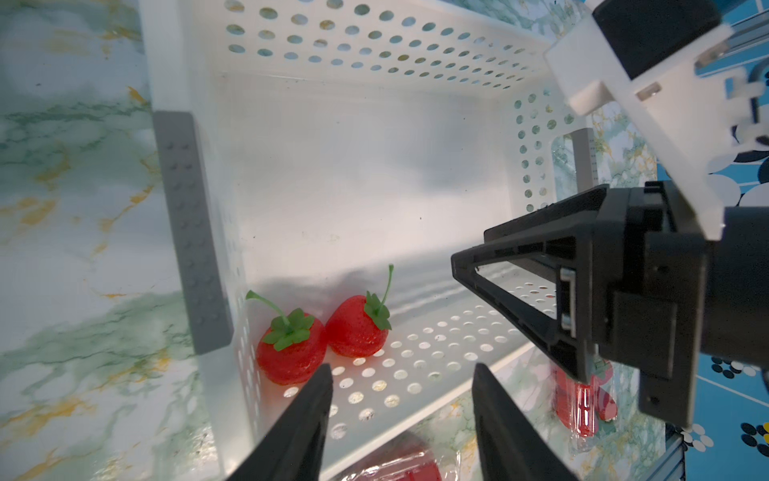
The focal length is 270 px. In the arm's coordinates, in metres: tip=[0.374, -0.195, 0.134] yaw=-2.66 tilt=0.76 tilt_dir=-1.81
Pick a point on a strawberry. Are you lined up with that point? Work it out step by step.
Strawberry: pixel (359, 326)
Spot straight below the gripper: (316, 319)
Offset right in the picture: about 0.026 m
Offset up in the picture: about -0.007 m
Picture right, in the arm's axes = (cos(yaw), sin(yaw)) = (cos(-2.66), sin(-2.66)) = (-0.886, -0.463)
Picture up, in the arm's axes = (-sin(yaw), cos(yaw)) = (0.463, -0.886)
Move = offset right * picture right + offset up * picture up = 0.026 * (-0.886, -0.463) + (-0.007) * (0.463, -0.886) = (-0.026, -0.006) m
Target = tip + move = (0.374, -0.195) + (-0.026, -0.006) = (0.348, -0.201) m
Length of the move = sqrt((-0.026)^2 + (-0.006)^2) = 0.027 m
Lined up (within 0.02 m)? 0.027 >= 0.02, so no
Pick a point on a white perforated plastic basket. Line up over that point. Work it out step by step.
White perforated plastic basket: pixel (380, 117)
Spot straight below the gripper: (316, 319)
Offset right in the picture: about 0.055 m
Offset up in the picture: about 0.148 m
Picture right, in the arm's axes = (cos(yaw), sin(yaw)) = (cos(-2.66), sin(-2.66)) = (-0.886, -0.463)
Picture up, in the arm's axes = (-sin(yaw), cos(yaw)) = (0.463, -0.886)
Move = offset right * picture right + offset up * picture up = 0.055 * (-0.886, -0.463) + 0.148 * (0.463, -0.886) = (0.020, -0.157) m
Target = tip + move = (0.374, -0.195) + (0.020, -0.157) = (0.394, -0.352) m
Length of the move = sqrt(0.020^2 + (-0.157)^2) = 0.158 m
Already lined up (within 0.02 m)? 0.158 >= 0.02, so no
